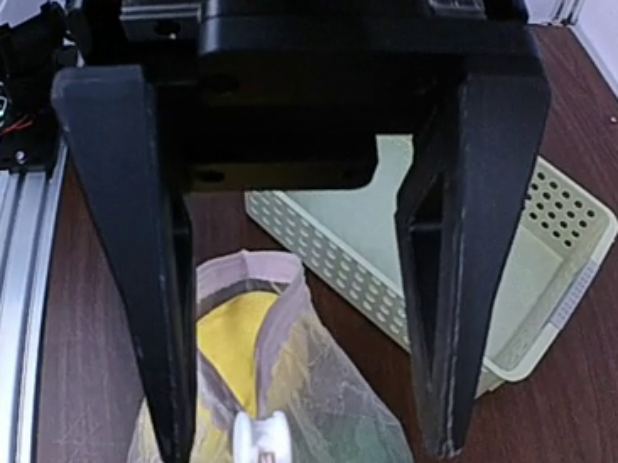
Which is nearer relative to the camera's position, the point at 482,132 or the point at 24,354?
the point at 482,132

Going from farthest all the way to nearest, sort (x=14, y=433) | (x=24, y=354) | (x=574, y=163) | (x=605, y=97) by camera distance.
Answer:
(x=605, y=97) > (x=574, y=163) > (x=24, y=354) > (x=14, y=433)

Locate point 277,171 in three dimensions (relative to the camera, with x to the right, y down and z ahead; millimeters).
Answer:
(-8, -16, 150)

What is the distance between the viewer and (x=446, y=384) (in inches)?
4.21

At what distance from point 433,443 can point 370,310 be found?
35.8 cm

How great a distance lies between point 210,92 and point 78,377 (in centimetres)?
38.9

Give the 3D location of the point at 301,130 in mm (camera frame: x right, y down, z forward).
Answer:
(-2, -26, 147)

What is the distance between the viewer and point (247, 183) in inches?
6.09

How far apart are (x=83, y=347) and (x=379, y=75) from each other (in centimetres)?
41.1

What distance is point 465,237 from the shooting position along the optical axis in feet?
0.343

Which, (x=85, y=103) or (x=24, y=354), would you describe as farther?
(x=24, y=354)

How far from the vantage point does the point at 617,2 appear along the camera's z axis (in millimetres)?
706

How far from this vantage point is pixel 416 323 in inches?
5.33

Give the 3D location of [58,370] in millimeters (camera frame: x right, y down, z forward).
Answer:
(-204, 117, 431)

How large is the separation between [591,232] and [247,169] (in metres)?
0.444

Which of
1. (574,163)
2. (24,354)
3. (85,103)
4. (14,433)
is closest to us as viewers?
(85,103)

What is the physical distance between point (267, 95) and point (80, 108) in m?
0.038

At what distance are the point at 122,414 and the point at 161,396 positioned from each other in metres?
0.357

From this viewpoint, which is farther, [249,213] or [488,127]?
[249,213]

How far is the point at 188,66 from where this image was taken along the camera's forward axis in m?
0.116

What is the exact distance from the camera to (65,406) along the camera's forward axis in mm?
416

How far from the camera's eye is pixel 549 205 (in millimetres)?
516

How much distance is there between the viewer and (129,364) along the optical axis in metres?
0.443
